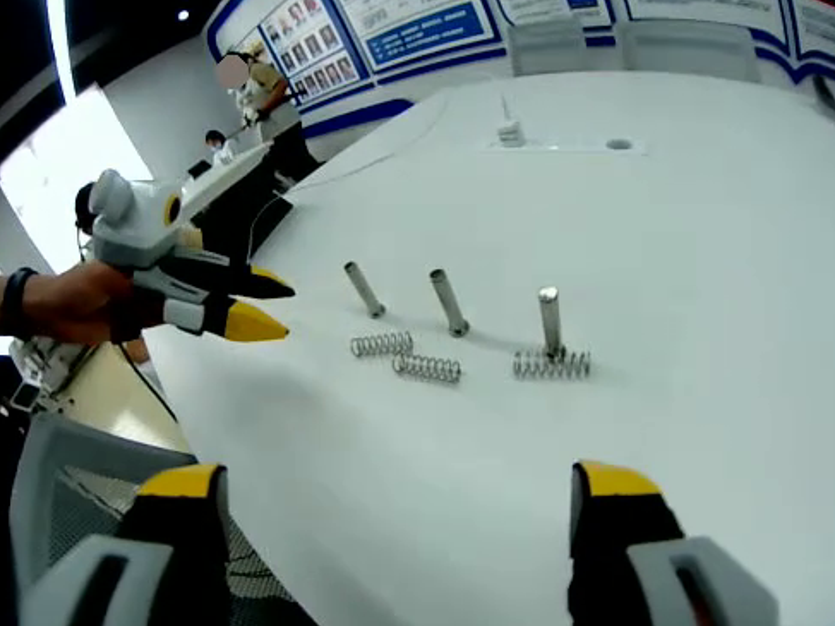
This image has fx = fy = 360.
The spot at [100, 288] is 17.1 cm above the table.
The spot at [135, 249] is 17.5 cm above the table.
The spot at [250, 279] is 8.0 cm above the table.
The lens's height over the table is 20.4 cm.
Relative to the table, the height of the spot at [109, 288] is 16.6 cm.
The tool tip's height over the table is 8.4 cm.
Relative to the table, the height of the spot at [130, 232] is 18.7 cm.
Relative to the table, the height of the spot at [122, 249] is 18.2 cm.
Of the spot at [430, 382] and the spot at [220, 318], the spot at [430, 382] is lower.
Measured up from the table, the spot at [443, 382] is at 0.0 cm.
